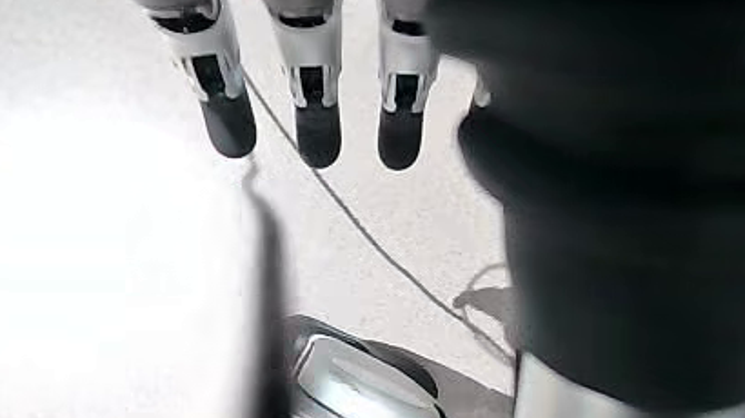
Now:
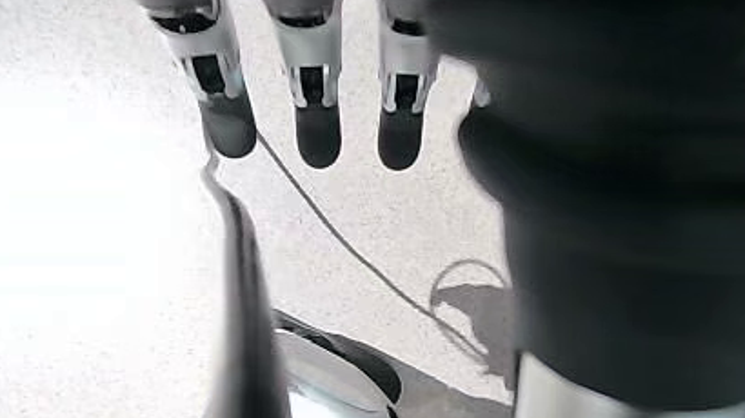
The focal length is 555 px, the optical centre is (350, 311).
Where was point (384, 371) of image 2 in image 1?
[421, 374]
